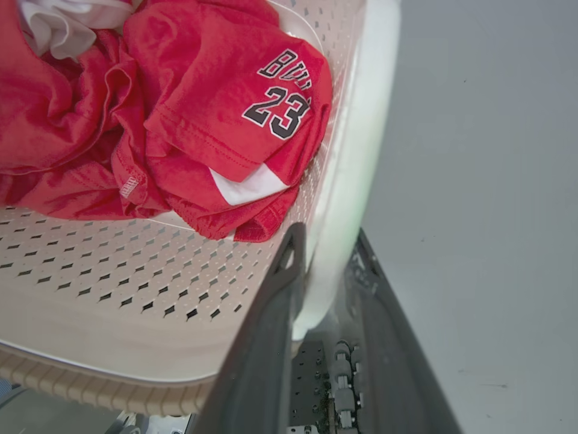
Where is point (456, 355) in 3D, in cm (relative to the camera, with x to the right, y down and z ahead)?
(23.6, 19.7, 40.1)

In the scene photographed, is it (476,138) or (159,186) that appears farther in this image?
(476,138)

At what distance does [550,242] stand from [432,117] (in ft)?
0.763

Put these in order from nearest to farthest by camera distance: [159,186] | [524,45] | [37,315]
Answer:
1. [37,315]
2. [159,186]
3. [524,45]

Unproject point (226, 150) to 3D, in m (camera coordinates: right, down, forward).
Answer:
(-0.040, -0.043, 0.196)

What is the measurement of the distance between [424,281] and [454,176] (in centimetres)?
14.6

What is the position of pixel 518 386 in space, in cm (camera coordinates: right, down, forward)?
(33.0, 24.7, 39.4)

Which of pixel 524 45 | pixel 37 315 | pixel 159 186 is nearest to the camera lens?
pixel 37 315

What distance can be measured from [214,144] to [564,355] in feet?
1.750

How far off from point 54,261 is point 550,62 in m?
0.549

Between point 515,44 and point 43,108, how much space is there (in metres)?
0.488

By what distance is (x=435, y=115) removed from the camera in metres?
0.365

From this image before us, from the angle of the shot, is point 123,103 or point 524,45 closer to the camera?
point 123,103

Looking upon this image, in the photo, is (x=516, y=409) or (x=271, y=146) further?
(x=516, y=409)

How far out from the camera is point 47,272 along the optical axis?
19.2 cm

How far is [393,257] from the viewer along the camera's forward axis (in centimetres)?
39.4

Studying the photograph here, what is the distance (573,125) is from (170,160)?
476mm

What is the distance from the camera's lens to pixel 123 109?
206 millimetres

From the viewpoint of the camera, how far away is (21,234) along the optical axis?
0.212 meters

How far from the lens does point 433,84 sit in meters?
0.360

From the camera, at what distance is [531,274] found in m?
0.371

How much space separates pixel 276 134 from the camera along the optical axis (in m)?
0.196

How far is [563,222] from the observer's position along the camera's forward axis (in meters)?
0.357
